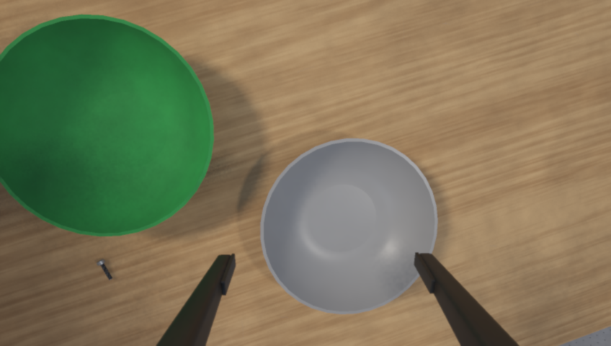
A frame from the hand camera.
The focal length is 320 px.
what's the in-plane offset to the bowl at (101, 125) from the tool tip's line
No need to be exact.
The offset is 207 mm left and 37 mm up.
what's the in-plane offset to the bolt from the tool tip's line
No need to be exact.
The offset is 214 mm left and 104 mm down.
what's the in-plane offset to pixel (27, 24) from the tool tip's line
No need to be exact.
The offset is 265 mm left and 127 mm up.
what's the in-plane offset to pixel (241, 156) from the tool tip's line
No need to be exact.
The offset is 75 mm left and 3 mm up.
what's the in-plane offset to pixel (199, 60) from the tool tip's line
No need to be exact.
The offset is 113 mm left and 96 mm up.
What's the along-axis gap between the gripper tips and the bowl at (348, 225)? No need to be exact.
Approximately 177 mm.
